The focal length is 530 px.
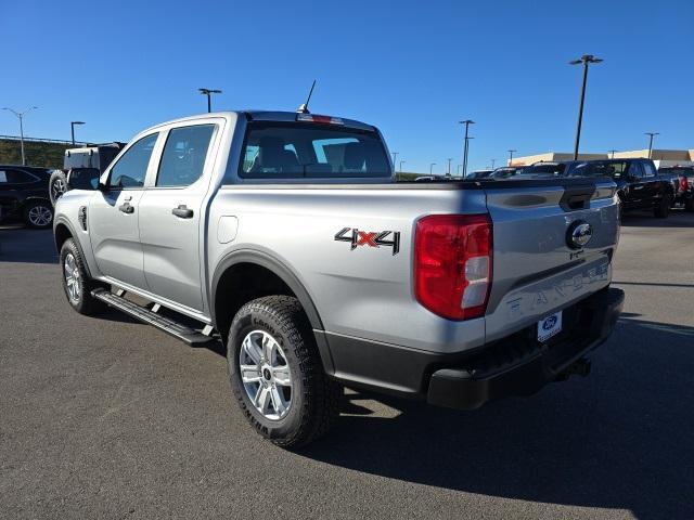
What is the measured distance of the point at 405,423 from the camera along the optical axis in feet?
10.7

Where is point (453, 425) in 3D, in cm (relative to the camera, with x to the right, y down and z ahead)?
(66, 102, 324)

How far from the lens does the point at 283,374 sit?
288 cm

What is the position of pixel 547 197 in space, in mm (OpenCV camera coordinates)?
(963, -300, 2535)

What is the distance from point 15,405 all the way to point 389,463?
2.48 metres

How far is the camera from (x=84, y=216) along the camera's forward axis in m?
5.07

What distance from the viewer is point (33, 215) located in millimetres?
14656

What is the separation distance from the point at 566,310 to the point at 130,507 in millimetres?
2416

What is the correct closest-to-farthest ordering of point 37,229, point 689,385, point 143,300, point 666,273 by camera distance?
point 689,385 → point 143,300 → point 666,273 → point 37,229

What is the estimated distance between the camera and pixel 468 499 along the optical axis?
250cm

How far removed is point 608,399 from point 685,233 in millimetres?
12308

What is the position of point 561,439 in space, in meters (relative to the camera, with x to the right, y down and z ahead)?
(1.24, 1.04, 3.06)

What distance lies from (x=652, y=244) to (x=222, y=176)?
11205 mm

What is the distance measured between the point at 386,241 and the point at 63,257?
4.80 metres

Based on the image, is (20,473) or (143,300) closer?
(20,473)

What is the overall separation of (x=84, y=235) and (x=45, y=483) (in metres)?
3.04

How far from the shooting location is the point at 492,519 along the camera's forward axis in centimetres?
236

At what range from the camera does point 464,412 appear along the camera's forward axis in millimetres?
3406

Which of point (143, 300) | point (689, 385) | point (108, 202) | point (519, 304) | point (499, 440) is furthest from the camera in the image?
point (143, 300)

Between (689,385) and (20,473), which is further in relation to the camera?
(689,385)

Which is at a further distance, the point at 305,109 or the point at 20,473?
the point at 305,109

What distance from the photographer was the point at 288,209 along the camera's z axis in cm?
275

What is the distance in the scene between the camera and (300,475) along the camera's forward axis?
2695 millimetres
